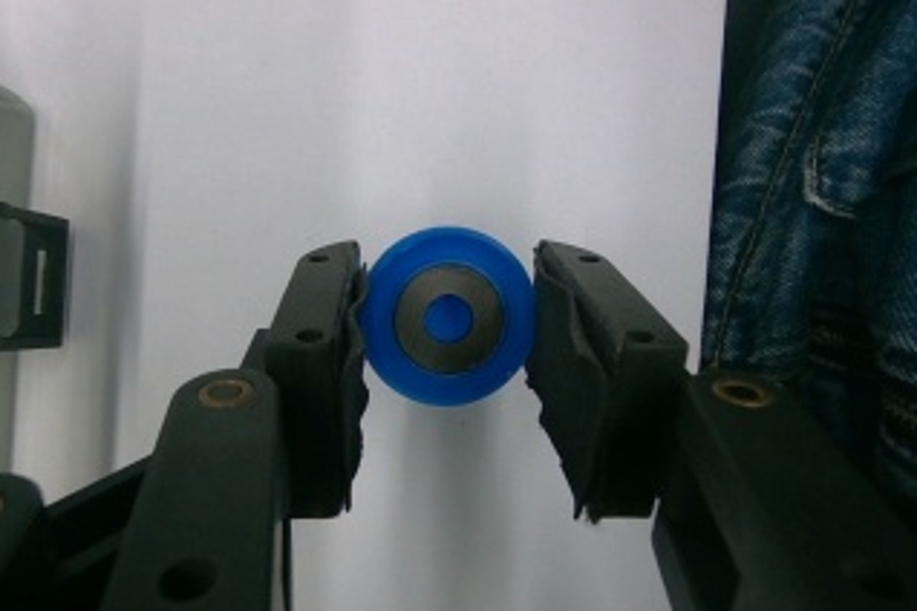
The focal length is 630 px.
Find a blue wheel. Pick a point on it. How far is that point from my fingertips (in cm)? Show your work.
Where the fingertips would meet: at (434, 293), depth ~ 10.8 cm
Blue wheel: at (445, 318), depth ~ 9.3 cm
Ahead = object depth - fingertip depth = 9.3 - 10.8 = -1.5 cm
Right of the fingertips ~ 0.1 cm
Down from the fingertips ~ 0.4 cm
Total distance = sqrt(ahead**2 + right**2 + down**2) = sqrt((-1.5)**2 + 0.1**2 + 0.4**2) = 1.6 cm
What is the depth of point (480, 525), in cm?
13.4
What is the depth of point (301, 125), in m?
0.133
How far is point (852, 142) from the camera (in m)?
0.152
